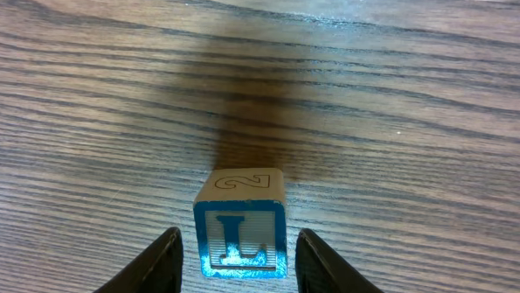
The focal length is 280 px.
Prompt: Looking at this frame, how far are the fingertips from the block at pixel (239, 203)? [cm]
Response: 1.5cm

